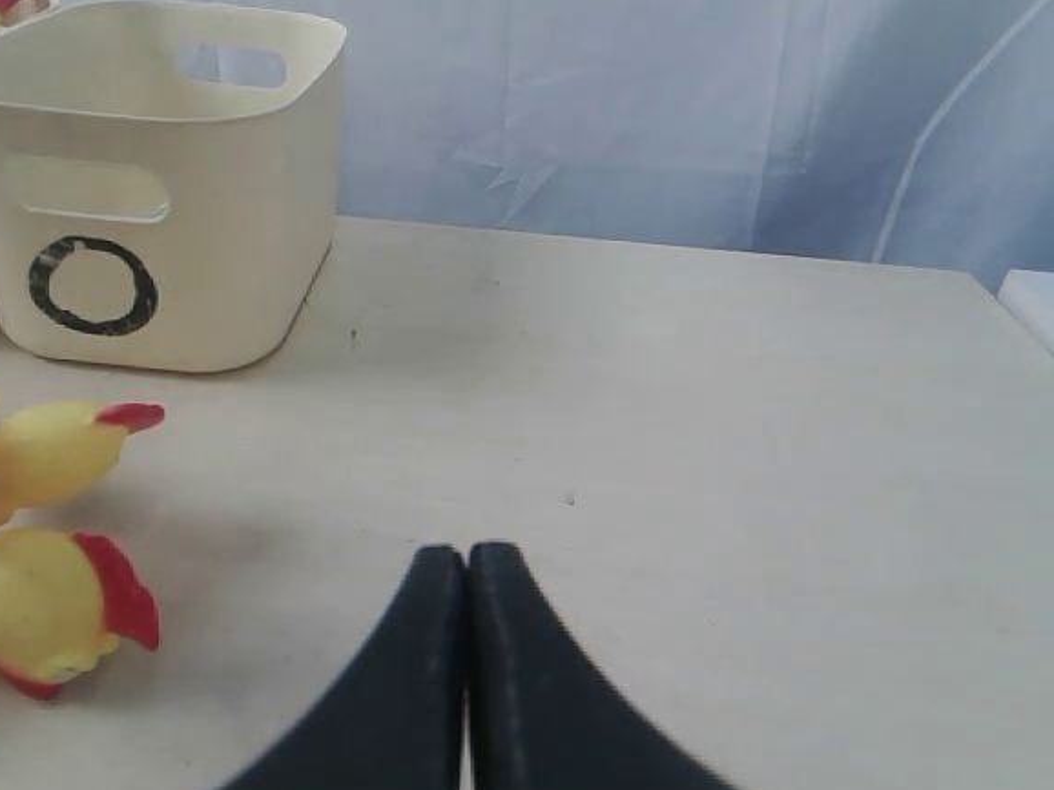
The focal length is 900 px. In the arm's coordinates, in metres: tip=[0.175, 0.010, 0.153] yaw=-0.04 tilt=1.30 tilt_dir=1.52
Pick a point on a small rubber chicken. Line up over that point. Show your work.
Small rubber chicken: at (35, 602)
Spot straight below the gripper: below the image
Error right in the image ≈ -0.126 m
Error up in the image ≈ 0.116 m
Image right, in the arm's axes = (cos(yaw), sin(yaw)) = (cos(-0.04), sin(-0.04)) = (0.999, -0.040)
Image up, in the arm's axes = (-sin(yaw), cos(yaw)) = (0.040, 0.999)
Move = error right × image right + error up × image up = -0.126 × (0.999, -0.040) + 0.116 × (0.040, 0.999) = (-0.121, 0.121) m
New position = tip + move = (0.175, 0.010) + (-0.121, 0.121) = (0.054, 0.131) m
Distance to move = √((-0.121)² + 0.121²) = 0.171 m
Lined up before the move (within 0.02 m)? 0.171 ≥ 0.02, so no
